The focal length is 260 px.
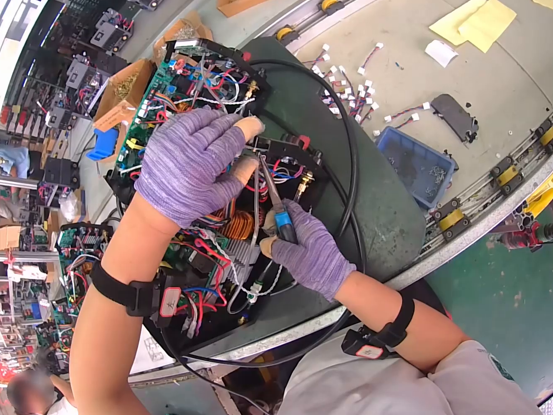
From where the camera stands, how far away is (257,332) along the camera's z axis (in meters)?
0.448

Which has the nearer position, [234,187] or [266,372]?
[234,187]

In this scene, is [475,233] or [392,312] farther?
[475,233]

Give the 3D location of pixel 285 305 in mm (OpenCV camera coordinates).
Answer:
(16, 166, 414)

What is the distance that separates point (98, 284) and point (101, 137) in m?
0.700

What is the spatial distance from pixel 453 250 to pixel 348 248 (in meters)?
0.172

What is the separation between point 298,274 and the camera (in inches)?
10.51

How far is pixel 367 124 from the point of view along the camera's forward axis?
48.6cm

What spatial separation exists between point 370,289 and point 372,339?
8.7cm

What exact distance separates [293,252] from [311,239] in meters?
0.026

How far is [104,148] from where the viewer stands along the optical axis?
69.7cm

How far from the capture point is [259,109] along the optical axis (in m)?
0.494

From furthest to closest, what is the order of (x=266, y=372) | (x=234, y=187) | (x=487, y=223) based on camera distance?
(x=266, y=372), (x=487, y=223), (x=234, y=187)

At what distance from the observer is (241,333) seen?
1.515 ft

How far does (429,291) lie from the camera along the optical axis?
446 mm

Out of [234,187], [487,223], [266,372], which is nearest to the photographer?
[234,187]

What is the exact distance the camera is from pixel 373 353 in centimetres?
29.7

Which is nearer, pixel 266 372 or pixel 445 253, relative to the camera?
pixel 445 253

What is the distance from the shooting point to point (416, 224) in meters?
0.347

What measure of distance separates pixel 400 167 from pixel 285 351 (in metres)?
0.452

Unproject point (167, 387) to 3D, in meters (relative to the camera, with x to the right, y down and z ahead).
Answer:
(-0.318, 0.531, 0.572)

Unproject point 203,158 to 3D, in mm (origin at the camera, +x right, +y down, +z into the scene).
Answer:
(-58, -40, 197)

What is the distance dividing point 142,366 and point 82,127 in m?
1.375
